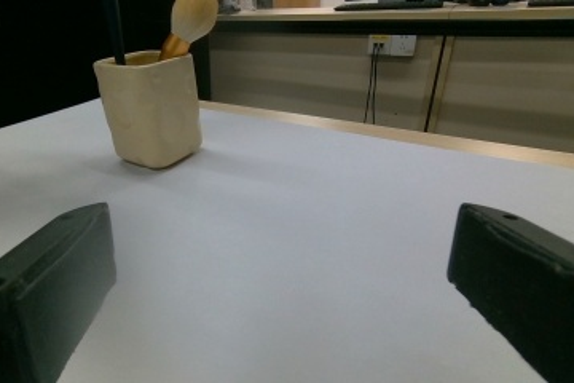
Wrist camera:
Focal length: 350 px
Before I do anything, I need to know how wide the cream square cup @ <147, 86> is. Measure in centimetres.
roughly 9.7cm
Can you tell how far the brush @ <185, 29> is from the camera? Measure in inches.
roughly 13.1in
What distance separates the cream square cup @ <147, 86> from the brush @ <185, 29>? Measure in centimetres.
roughly 6.8cm
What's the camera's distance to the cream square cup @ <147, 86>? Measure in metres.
roughly 0.324m
